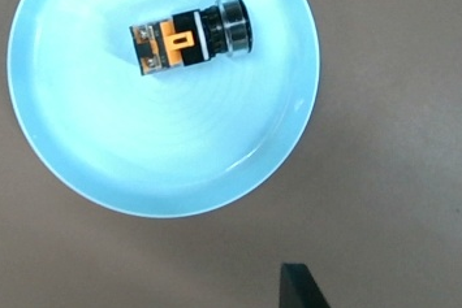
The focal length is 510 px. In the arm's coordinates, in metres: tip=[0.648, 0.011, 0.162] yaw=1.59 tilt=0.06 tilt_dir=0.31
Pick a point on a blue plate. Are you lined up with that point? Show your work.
Blue plate: at (82, 148)
Spot straight below the gripper: (142, 161)
Offset right in the image ≈ -0.038 m
Offset up in the image ≈ 0.010 m
Image right, in the arm's axes = (cos(yaw), sin(yaw)) = (cos(1.59), sin(1.59)) = (-0.019, 1.000)
Image up, in the arm's axes = (-sin(yaw), cos(yaw)) = (-1.000, -0.019)
Move = offset right × image right + offset up × image up = -0.038 × (-0.019, 1.000) + 0.010 × (-1.000, -0.019) = (-0.009, -0.038) m
Target = tip + move = (0.648, 0.011) + (-0.009, -0.038) = (0.639, -0.027) m
Distance to move = √((-0.009)² + (-0.038)²) = 0.039 m
Lined up (within 0.02 m)? 0.039 ≥ 0.02, so no
